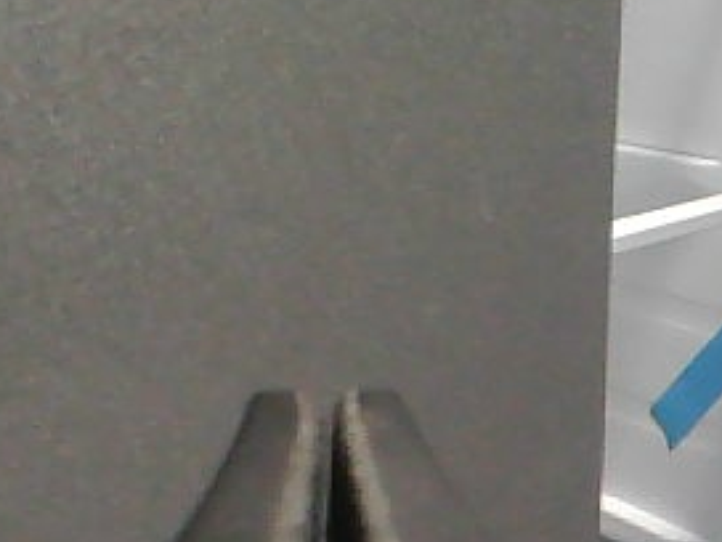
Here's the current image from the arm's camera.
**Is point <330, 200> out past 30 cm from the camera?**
no

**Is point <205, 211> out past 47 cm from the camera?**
no

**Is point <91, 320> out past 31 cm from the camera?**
no

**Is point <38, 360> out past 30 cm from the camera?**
no

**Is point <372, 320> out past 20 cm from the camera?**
yes

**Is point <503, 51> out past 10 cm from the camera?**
yes

